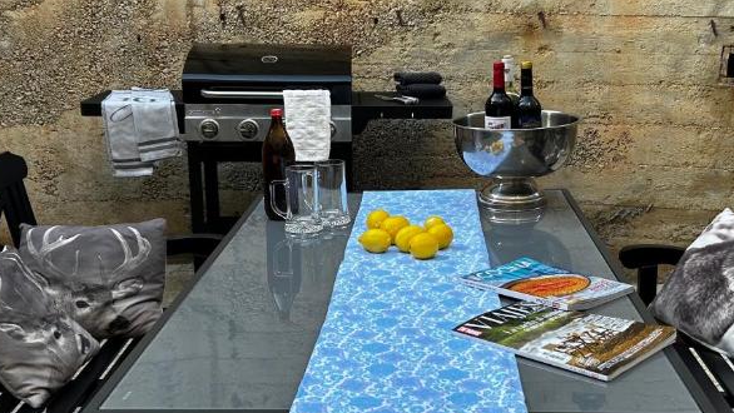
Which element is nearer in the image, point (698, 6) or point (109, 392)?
point (109, 392)

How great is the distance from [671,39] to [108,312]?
9.61 ft

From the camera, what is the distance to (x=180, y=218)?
446cm

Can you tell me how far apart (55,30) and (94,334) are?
2300 millimetres

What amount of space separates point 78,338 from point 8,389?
20 centimetres

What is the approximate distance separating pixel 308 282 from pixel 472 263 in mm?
381

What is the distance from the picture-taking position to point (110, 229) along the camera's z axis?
244cm

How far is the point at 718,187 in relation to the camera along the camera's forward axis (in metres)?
4.32

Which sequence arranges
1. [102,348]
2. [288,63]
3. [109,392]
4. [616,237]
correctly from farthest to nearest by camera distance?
1. [616,237]
2. [288,63]
3. [102,348]
4. [109,392]

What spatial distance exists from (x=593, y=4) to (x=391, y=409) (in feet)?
10.4

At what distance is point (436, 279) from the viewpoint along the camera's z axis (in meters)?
1.99

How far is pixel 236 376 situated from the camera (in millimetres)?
1549

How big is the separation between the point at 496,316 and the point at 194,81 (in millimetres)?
2221

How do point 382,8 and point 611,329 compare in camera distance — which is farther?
point 382,8

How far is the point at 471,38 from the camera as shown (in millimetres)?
4196

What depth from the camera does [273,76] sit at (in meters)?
3.60

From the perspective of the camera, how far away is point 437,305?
182cm

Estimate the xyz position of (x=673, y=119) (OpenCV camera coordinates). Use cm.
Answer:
(143, -41, 425)

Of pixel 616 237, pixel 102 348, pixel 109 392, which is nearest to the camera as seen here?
pixel 109 392

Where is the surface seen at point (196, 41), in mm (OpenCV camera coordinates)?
(-784, -756, 4214)

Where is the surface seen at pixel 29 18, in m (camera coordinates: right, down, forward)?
(-1.54, -0.86, 4.20)

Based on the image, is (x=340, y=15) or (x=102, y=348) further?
(x=340, y=15)

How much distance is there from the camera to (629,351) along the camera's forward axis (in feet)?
5.20
